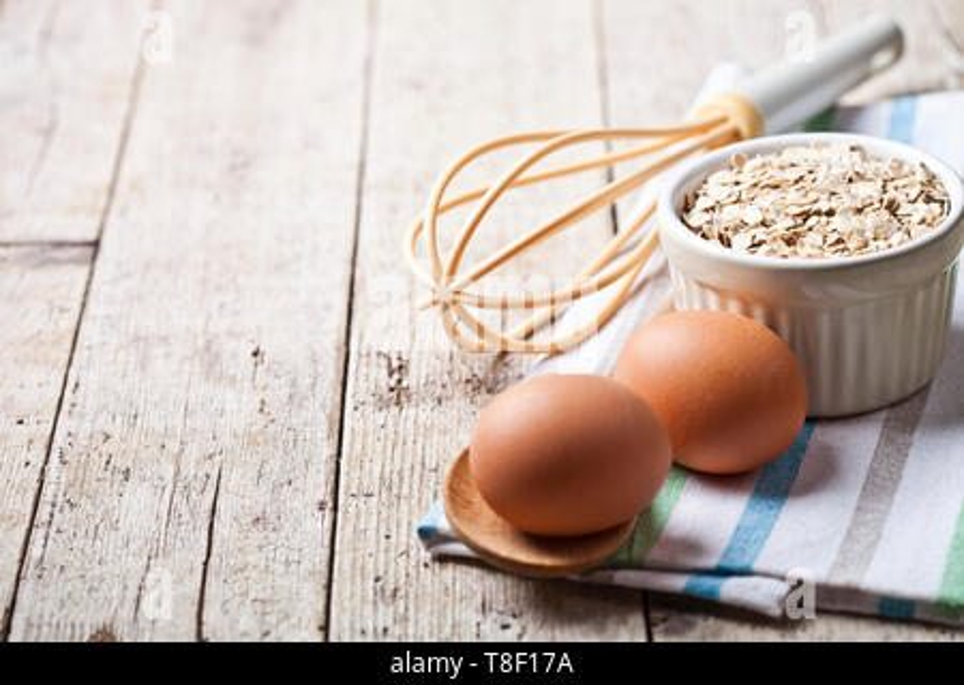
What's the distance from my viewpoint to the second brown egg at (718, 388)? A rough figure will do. 0.55 meters
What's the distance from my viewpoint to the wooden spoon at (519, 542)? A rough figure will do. 0.54 meters
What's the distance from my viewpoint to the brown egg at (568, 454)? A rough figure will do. 0.52 meters
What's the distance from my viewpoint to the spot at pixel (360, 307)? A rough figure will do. 0.68 meters
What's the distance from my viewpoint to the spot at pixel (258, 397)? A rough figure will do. 0.63 meters
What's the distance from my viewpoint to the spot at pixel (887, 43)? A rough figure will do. 0.77 meters
